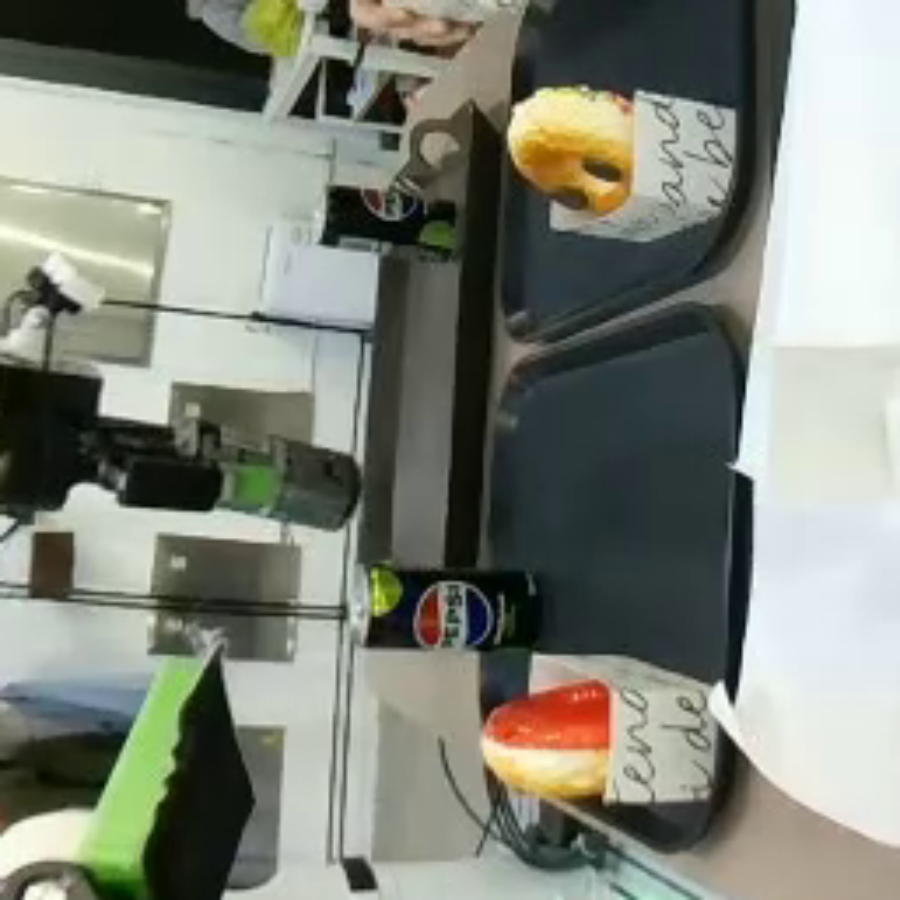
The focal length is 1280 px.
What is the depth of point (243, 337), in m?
3.64
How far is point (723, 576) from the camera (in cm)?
55.3
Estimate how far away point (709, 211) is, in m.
0.59
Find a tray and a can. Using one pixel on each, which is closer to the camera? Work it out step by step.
Tray: at (621, 499), depth ≈ 66.9 cm
Can: at (418, 611), depth ≈ 73.6 cm
Compare the depths: 66.9 < 73.6
Closer: tray
